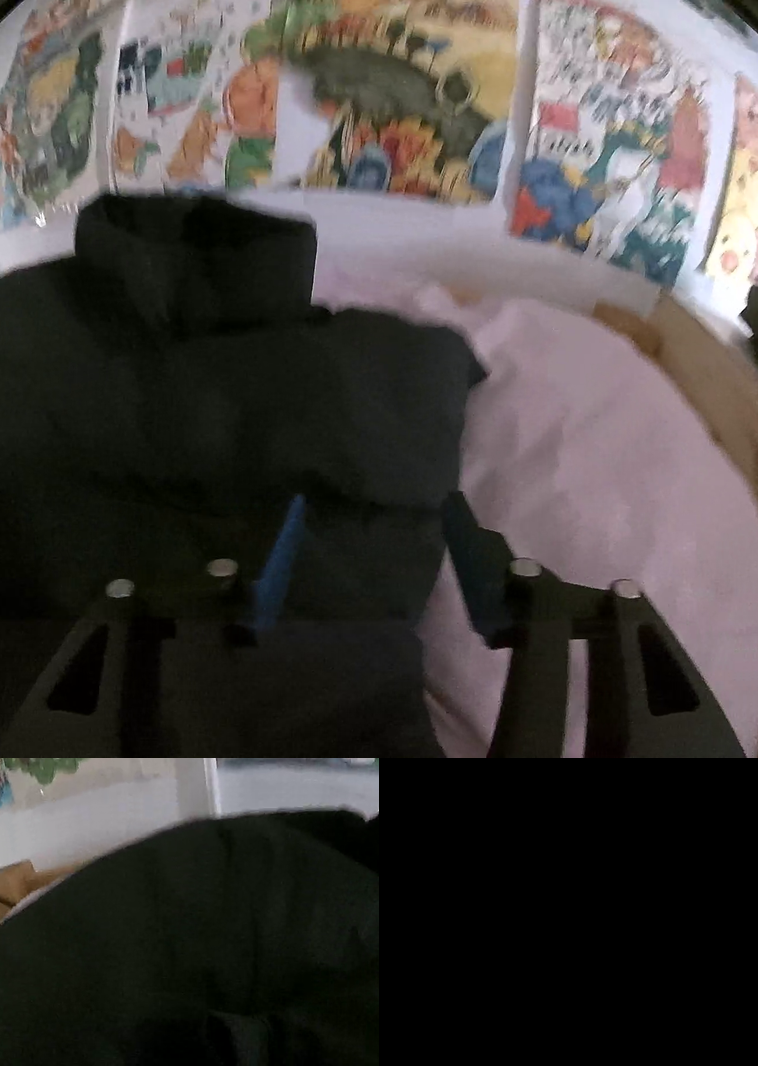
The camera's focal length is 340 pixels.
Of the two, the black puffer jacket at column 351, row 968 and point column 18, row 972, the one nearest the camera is point column 18, row 972.
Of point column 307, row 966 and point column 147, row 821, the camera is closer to point column 307, row 966.
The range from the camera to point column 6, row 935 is 0.147 m.
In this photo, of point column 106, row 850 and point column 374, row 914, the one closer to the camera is point column 374, row 914.
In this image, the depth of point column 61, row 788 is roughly 0.460 m.
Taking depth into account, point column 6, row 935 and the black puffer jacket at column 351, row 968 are 0.178 m apart.
